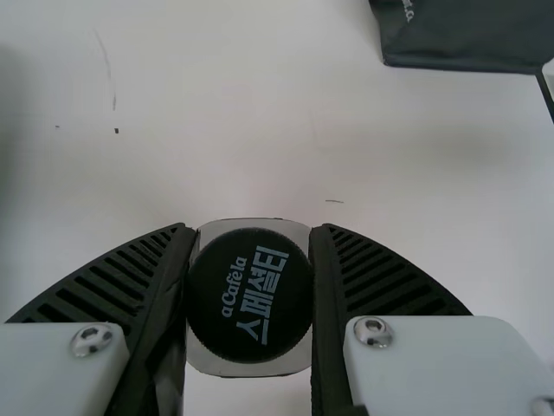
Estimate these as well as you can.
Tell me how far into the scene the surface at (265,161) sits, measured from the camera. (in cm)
~40.2 cm

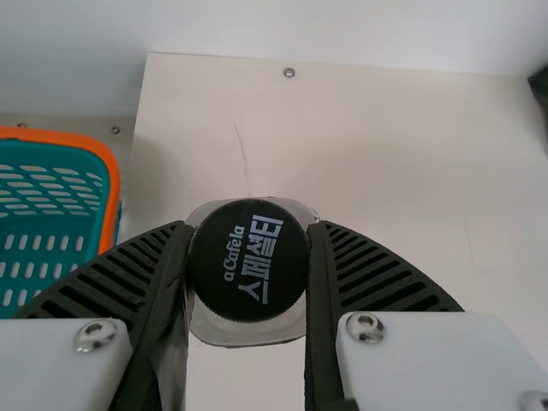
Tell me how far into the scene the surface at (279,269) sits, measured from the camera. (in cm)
~10.2 cm

